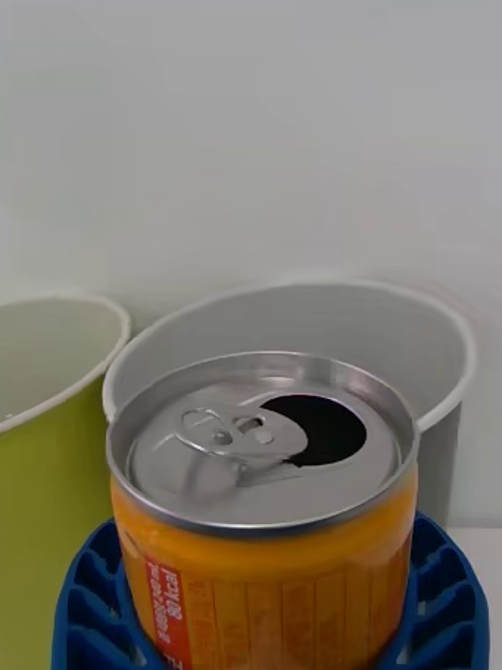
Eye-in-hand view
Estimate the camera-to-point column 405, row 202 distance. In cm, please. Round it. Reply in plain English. Seen from the camera, point column 405, row 202 lies at a depth of 38 centimetres.
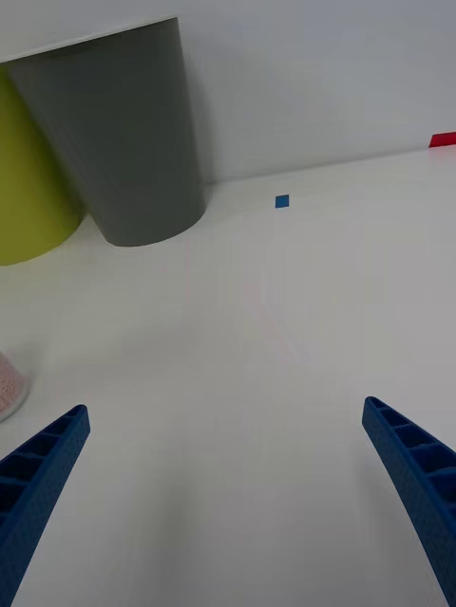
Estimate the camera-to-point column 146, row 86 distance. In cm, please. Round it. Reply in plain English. Seen from the camera, point column 146, row 86 lies at a depth of 38 centimetres.
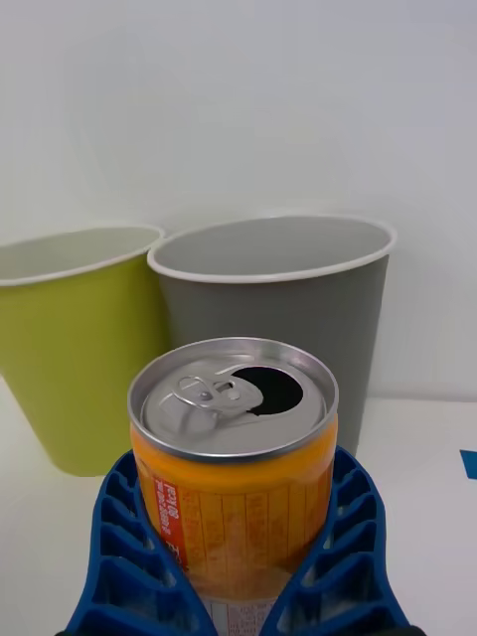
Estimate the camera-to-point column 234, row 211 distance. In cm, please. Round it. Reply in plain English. Seen from the camera, point column 234, row 211 lies at a depth of 44 centimetres.
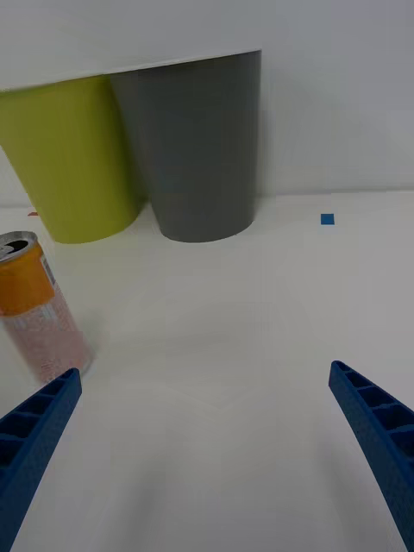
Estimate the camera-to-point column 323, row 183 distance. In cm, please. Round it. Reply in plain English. Seen from the camera, point column 323, row 183 lies at a depth of 58 centimetres.
